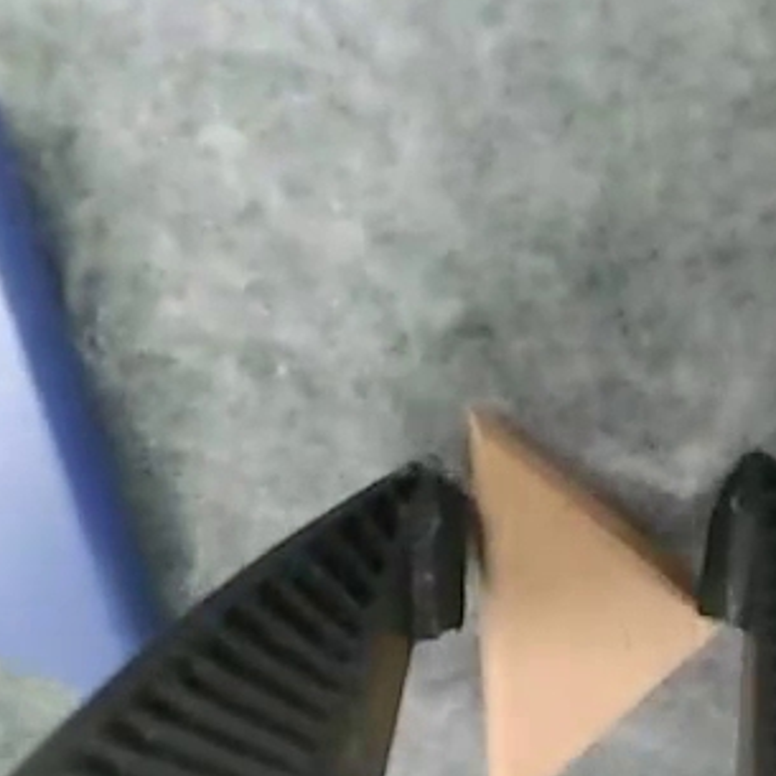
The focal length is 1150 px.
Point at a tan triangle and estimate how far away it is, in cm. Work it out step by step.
Location: (568, 629)
Edge pixels: (480, 616), (696, 604)
Apparent size = sqrt((696 - 480)^2 + (616 - 604)^2) = 216 px
Real size: about 2.2 cm
Distance = focal length * real size / apparent size = 1150 * 2.2 / 216 = 11.7 cm
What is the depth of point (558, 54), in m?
0.101
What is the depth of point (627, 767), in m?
0.131
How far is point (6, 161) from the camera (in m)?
0.103
